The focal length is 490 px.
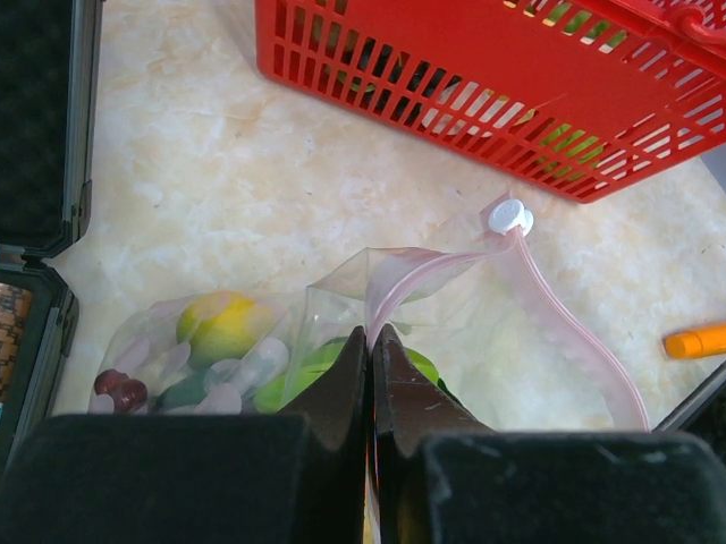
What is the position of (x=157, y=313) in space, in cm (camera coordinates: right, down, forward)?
(-15.5, 3.1, 37.2)

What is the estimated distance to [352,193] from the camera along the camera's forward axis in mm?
466

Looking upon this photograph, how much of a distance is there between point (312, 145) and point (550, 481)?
0.464 meters

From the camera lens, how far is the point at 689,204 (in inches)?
23.77

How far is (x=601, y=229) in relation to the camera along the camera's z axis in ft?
1.790

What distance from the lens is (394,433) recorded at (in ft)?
0.236

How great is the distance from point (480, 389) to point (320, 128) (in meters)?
0.289

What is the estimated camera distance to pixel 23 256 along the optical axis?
0.320 metres

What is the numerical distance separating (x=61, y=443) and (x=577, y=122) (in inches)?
17.96

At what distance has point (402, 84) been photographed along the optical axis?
428mm

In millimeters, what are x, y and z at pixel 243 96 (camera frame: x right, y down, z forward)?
(-113, -166, 467)

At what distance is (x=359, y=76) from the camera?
0.431 metres

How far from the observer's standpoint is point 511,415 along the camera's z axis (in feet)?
1.435

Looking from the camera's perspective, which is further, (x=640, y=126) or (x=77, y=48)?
(x=640, y=126)

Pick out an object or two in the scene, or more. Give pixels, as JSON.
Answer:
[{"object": "pink zipper strip", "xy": [566, 329]}]

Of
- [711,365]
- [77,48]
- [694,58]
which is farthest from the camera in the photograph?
[711,365]

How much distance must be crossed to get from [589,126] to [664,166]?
0.292 ft

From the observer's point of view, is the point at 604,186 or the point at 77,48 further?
the point at 604,186
